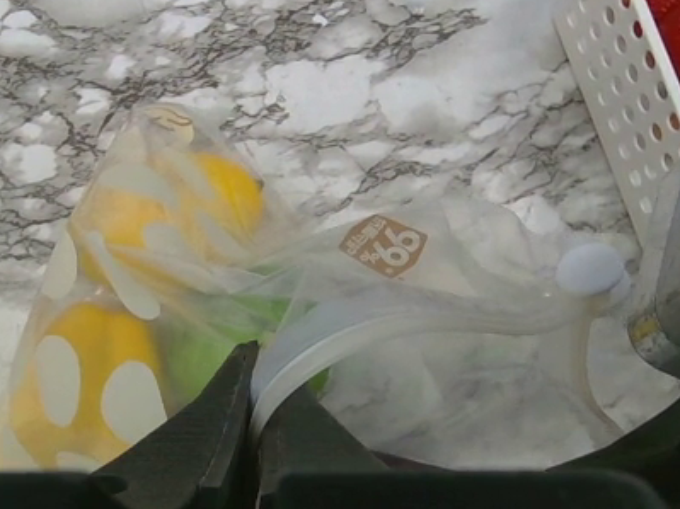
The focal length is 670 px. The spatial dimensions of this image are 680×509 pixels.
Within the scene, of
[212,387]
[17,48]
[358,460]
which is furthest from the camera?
[17,48]

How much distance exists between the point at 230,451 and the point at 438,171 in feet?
0.973

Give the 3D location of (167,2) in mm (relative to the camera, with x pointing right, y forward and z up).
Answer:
(-95, 365, 139)

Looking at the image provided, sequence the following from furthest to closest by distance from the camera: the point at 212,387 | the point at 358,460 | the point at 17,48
the point at 17,48 > the point at 212,387 > the point at 358,460

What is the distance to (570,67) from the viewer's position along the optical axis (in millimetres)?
378

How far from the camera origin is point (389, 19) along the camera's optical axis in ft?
1.227

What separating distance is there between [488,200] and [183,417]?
0.291 metres

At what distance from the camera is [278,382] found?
116mm

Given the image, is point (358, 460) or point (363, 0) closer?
point (358, 460)

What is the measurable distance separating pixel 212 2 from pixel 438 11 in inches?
4.93

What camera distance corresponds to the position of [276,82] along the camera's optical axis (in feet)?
1.194

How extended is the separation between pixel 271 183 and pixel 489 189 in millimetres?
117

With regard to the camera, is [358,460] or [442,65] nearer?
[358,460]

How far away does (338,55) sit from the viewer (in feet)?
1.210

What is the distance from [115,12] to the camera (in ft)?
1.186

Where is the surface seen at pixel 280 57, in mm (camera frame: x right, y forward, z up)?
(-33, 366, 108)

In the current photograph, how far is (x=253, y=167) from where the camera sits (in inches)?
13.68

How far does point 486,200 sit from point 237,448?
29.7 centimetres

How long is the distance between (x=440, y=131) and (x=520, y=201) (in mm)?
57

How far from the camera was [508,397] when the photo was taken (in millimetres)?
348

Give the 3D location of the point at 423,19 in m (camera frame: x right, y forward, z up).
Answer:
(0.046, 0.376, 0.130)

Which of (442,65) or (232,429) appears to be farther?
(442,65)

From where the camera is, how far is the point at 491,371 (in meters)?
0.347
